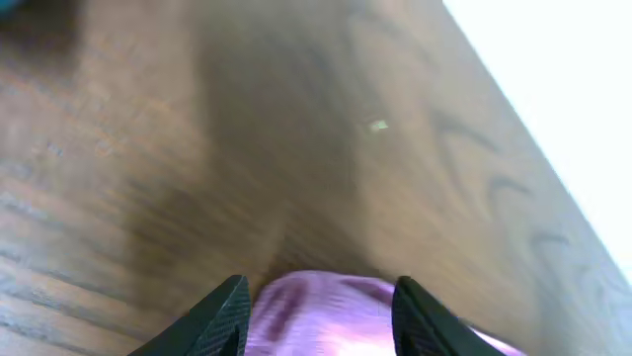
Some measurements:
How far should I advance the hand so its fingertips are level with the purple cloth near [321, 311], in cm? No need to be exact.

5 cm

